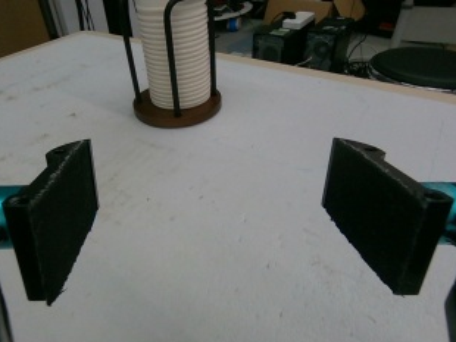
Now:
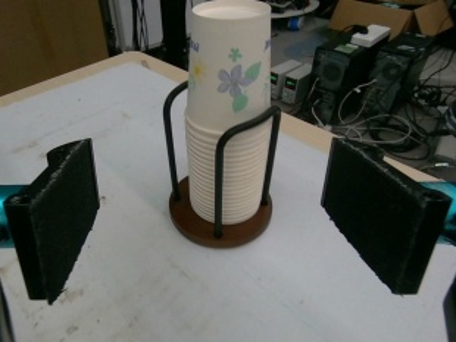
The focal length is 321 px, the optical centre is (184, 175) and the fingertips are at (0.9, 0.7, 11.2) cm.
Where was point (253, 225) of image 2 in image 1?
[207, 108]
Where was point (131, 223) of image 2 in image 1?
[101, 125]
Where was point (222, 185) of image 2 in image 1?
[175, 65]
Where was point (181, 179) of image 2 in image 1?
[143, 90]
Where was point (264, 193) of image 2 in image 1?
[212, 83]
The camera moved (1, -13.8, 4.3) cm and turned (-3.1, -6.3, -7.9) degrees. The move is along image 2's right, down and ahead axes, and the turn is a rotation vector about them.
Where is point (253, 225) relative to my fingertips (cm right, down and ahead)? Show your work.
In image 1: (207, 108)
Lens distortion: small
With the camera's turn undone = (207, 108) rotated by (3.1, 6.3, 7.9) degrees = (254, 95)
Disparity in y = 95 − 225 = -130 px
Pixels from centre = 95 − 175 = -80 px
Depth = (focal length × move down − pixels from centre × move ahead) / disparity = (321 × (-13.8) − (-80) × 4.3) / (-130) = (-4429.8 − (-344)) / (-130) = -4085.8 / (-130) = 31.4 cm
Right of the camera = (x − centre x) × depth / focal length = (253 − 184) × 31.4 / 321 = 6.7 cm
Down from the camera = (y − centre y) × depth / focal length = (225 − 175) × 31.4 / 321 = 4.9 cm
From the fingertips = (right, down, depth) − fingertips = (6.7, 4.9, 31.4) − (0.9, 0.7, 11.2) = (5.8, 4.2, 20.2) cm
Between the fingers? no
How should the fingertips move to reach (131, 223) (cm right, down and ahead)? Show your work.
In image 1: (101, 125)
Lens distortion: small
With the camera's turn undone = (101, 125) rotated by (3.1, 6.3, 7.9) degrees = (146, 100)
Disparity in y = 100 − 223 = -123 px
Pixels from centre = 100 − 175 = -75 px
Depth = (focal length × move down − pixels from centre × move ahead) / disparity = (321 × (-13.8) − (-75) × 4.3) / (-123) = (-4429.8 − (-322.5)) / (-123) = -4107.3 / (-123) = 33.4 cm
Right of the camera = (x − centre x) × depth / focal length = (131 − 184) × 33.4 / 321 = -5.5 cm
Down from the camera = (y − centre y) × depth / focal length = (223 − 175) × 33.4 / 321 = 5.0 cm
From the fingertips = (right, down, depth) − fingertips = (-5.5, 5.0, 33.4) − (0.9, 0.7, 11.2) = (-6.4, 4.3, 22.2) cm
Between the fingers? no
